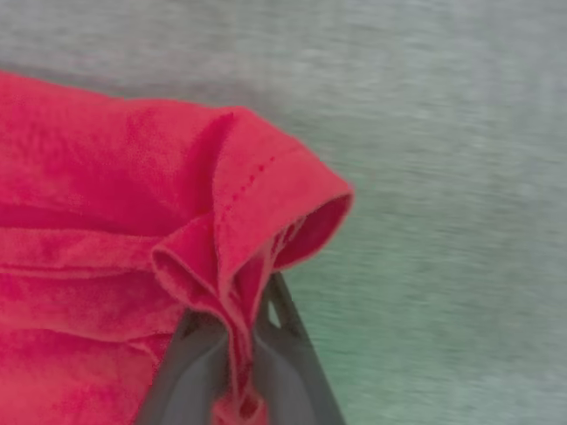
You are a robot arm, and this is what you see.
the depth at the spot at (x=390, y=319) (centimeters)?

I'd estimate 12.3 centimeters.

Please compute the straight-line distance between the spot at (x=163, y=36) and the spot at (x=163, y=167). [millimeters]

It comes to 36 millimeters.

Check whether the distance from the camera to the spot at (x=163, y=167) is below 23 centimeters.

Yes.

